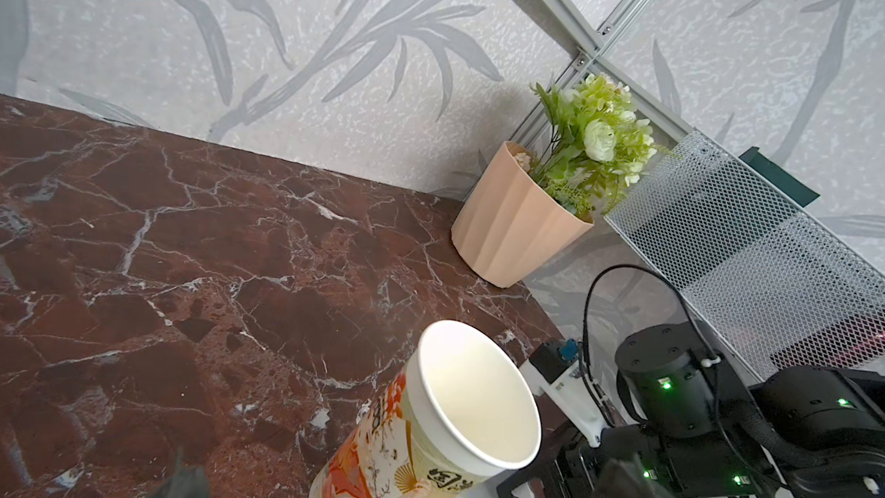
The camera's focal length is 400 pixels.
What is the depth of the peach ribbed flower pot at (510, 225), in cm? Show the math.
Physical span ≈ 18.1 cm
Opposite edges: (464, 262), (542, 189)
Span in the image = √((542 - 464)² + (262 - 189)²) = 107 px
Depth = focal length · physical span / span in the image = 400 · 18.1 / 107 = 67.7 cm
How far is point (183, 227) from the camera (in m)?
0.408
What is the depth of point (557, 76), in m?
0.843
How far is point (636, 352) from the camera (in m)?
0.322
